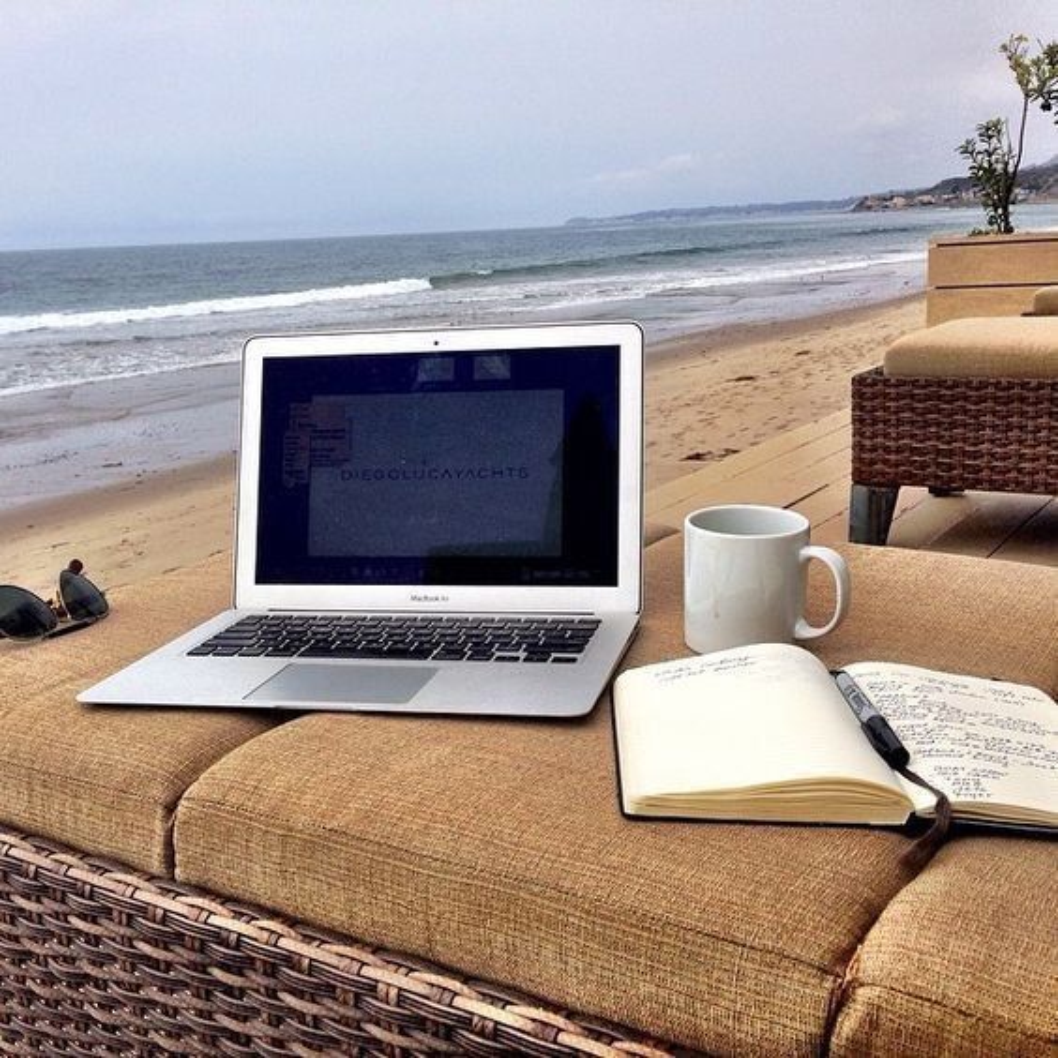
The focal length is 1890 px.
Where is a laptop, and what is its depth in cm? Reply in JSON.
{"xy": [423, 526], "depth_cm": 138.2}
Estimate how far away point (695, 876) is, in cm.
100.7
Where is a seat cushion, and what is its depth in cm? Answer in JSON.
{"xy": [567, 845], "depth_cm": 104.0}
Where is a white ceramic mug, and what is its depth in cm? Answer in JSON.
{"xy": [751, 578], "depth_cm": 125.9}
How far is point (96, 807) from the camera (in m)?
1.166
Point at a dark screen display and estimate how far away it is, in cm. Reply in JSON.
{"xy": [441, 468], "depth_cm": 138.3}
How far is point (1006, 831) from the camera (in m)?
1.046
